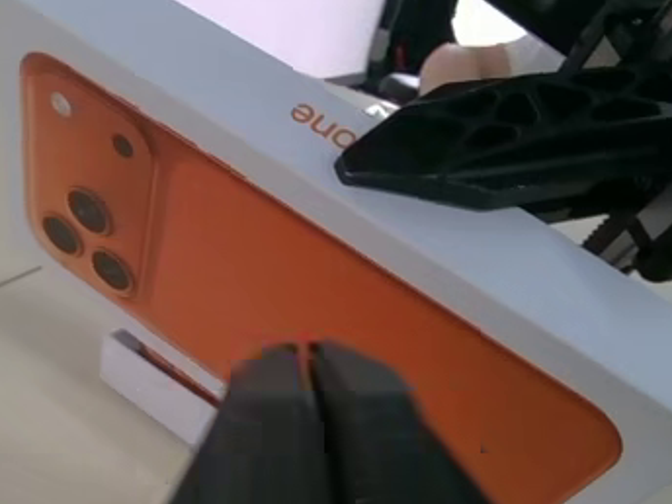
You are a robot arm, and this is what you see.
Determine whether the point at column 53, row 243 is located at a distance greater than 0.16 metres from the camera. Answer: Yes
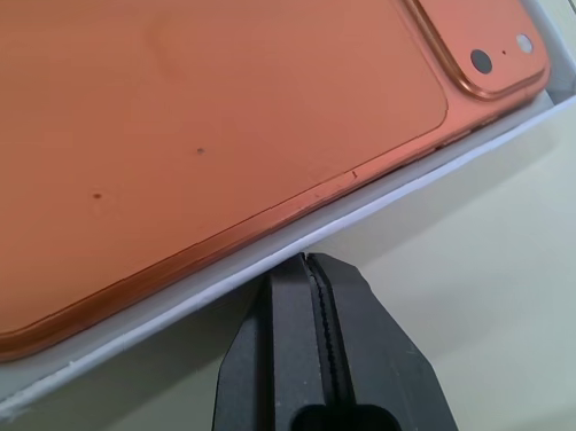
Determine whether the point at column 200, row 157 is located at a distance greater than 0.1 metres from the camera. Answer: No
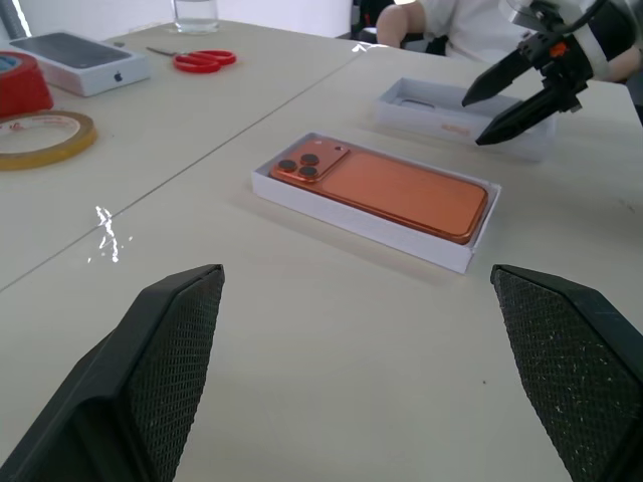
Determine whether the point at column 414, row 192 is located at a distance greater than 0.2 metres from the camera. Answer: Yes
